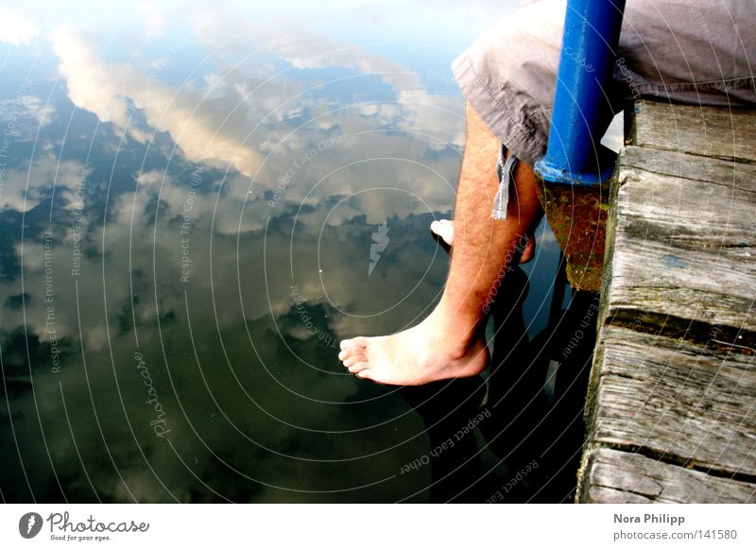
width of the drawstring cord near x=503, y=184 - 1.6 cm
